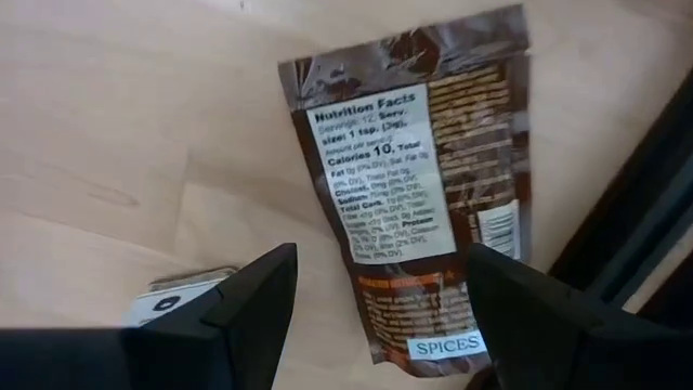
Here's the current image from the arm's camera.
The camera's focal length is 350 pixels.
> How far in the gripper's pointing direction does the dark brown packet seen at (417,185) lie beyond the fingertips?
1.0 in.
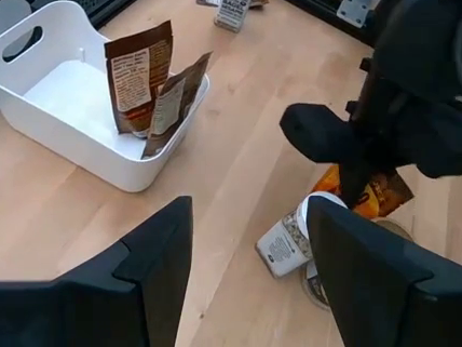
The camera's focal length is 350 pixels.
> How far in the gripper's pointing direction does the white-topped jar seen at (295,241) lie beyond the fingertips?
6.5 in.
